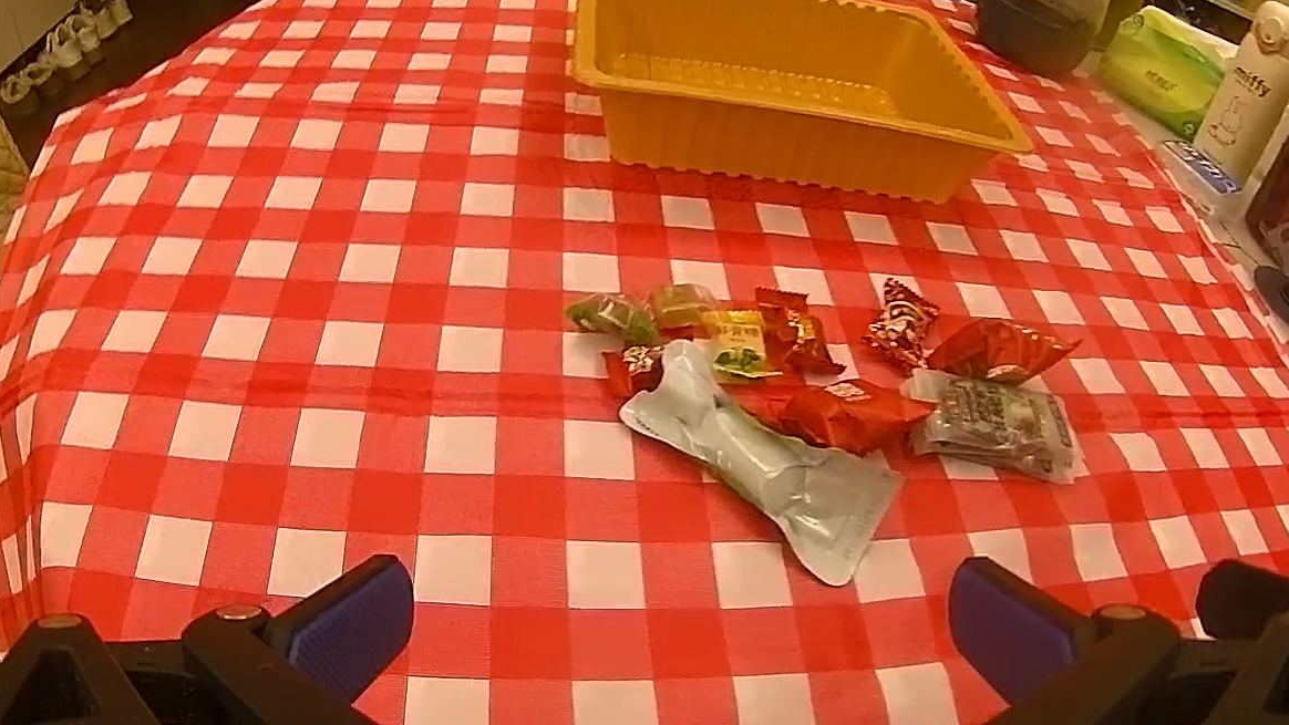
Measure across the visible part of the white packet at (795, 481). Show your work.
True span ≈ 10.4 cm
Edges: (659, 384), (872, 536)
Span in pixels = √((872 − 659)² + (536 − 384)²) = 262 px
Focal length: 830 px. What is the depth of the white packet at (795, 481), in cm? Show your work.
Depth = focal length × true span / span in pixels = 830 × 10.4 / 262 = 32.9 cm
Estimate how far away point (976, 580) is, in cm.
12.9
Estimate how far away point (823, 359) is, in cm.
37.6
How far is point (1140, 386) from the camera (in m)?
0.420
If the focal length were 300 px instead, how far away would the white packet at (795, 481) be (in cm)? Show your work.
Depth = focal length × true span / span in pixels = 300 × 10.4 / 262 = 11.9 cm
